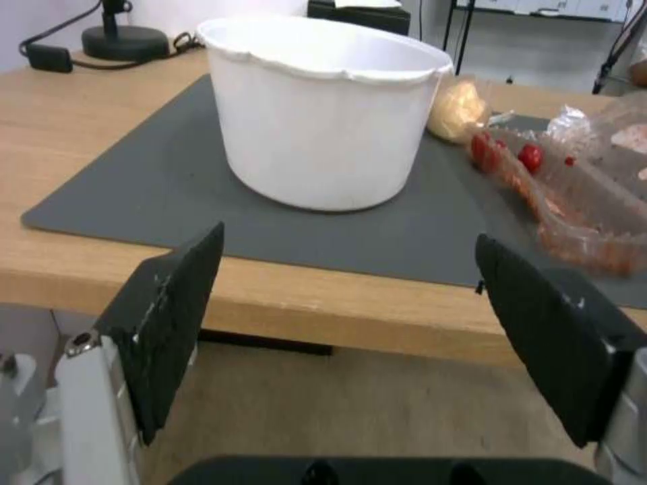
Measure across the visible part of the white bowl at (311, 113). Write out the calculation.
True span ≈ 17.5 cm
Opposite edges: (215, 99), (423, 130)
Apparent span = sqrt((423 - 215)^2 + (130 - 99)^2) = 210 px
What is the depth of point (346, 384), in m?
1.12
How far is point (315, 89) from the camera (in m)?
0.22
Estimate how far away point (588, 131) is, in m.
0.41
